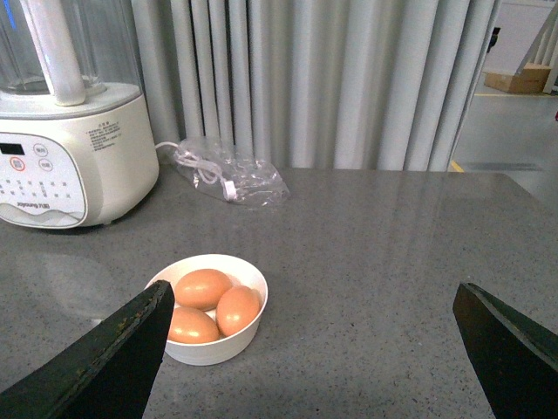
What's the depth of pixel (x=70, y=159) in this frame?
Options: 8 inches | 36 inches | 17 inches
17 inches

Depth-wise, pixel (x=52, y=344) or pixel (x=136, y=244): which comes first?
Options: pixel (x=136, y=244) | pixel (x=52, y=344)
pixel (x=52, y=344)

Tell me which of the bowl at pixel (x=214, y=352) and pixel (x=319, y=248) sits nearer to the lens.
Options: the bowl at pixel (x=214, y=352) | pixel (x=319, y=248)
the bowl at pixel (x=214, y=352)

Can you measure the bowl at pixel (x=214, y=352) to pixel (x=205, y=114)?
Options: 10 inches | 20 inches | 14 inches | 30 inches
20 inches

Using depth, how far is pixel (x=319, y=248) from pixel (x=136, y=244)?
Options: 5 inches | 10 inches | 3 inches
10 inches

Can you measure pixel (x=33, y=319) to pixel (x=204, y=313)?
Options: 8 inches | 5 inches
8 inches

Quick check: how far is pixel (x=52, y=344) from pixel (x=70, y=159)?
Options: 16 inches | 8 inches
8 inches

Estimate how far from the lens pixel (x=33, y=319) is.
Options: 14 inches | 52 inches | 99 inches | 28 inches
14 inches

